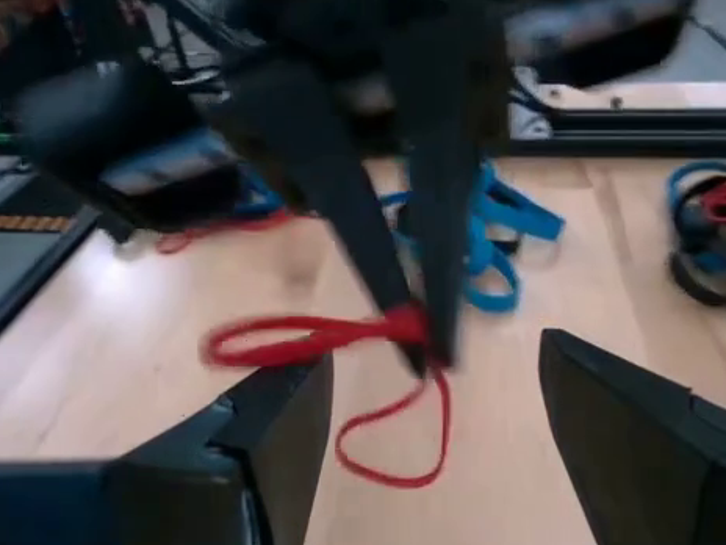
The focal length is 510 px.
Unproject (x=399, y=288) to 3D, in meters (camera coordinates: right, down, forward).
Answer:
(0.009, 0.004, 0.119)

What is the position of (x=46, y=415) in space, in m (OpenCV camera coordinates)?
(-0.204, 0.093, 0.335)

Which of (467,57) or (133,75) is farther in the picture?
(133,75)

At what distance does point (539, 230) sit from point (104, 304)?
0.355m

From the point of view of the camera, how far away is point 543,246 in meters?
0.415

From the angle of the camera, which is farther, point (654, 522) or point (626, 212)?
point (626, 212)

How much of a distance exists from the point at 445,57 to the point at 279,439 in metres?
0.092

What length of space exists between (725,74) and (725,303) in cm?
284.7

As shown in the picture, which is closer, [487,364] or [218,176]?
[218,176]

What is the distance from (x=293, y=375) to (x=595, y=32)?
0.403 ft

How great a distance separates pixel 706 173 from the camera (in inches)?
18.09

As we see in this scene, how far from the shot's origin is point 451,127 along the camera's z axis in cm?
12.0

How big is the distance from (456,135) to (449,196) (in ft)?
0.049

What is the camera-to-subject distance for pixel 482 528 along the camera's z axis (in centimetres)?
25.5

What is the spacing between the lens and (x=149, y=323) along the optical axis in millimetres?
390

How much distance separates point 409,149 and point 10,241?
7.155ft

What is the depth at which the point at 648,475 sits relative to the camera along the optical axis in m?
0.067

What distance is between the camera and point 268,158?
0.136 meters

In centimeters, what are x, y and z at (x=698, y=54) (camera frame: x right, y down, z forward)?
(185.0, -120.2, 270.2)

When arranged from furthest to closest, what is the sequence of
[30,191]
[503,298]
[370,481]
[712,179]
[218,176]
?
[30,191] → [712,179] → [503,298] → [370,481] → [218,176]

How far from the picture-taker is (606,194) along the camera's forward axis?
46.0 cm

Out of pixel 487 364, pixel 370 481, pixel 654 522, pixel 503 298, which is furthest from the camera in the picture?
pixel 503 298

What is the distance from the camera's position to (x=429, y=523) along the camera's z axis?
10.22 inches
